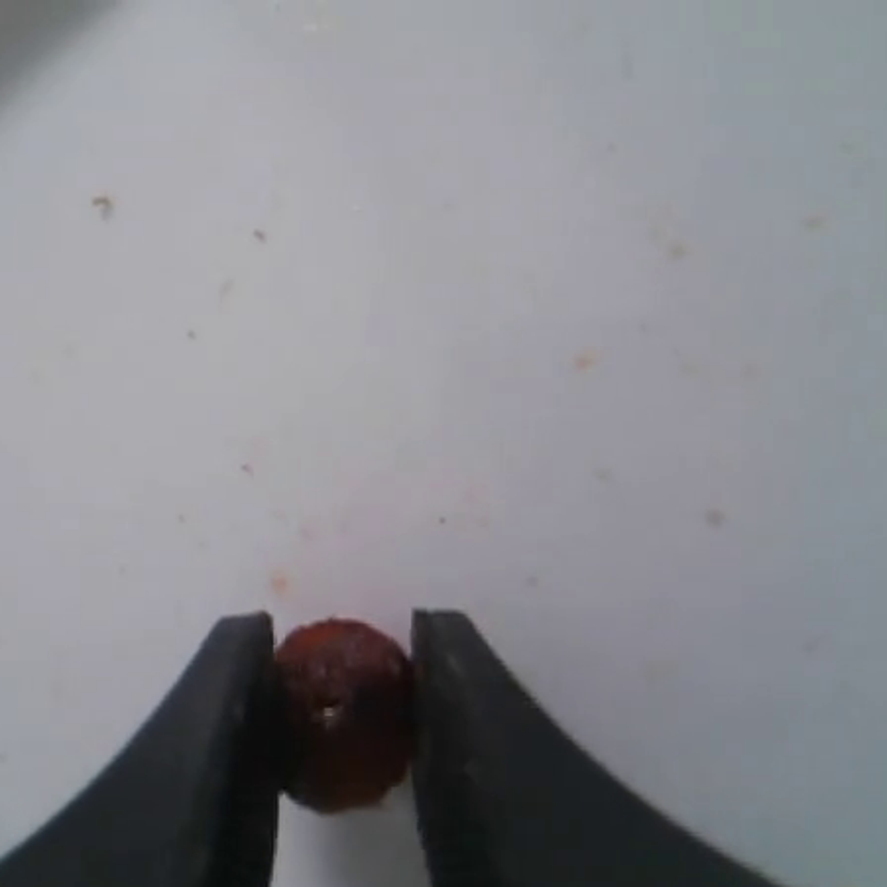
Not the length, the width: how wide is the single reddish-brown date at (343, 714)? Probably around 1.4cm.
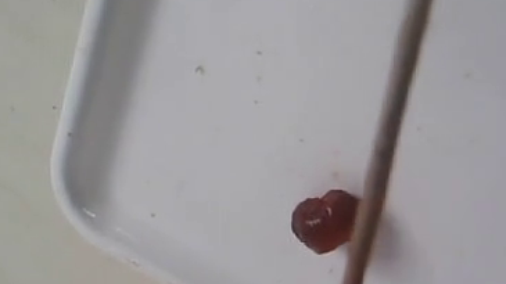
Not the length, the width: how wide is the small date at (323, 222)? Probably around 2.1cm.
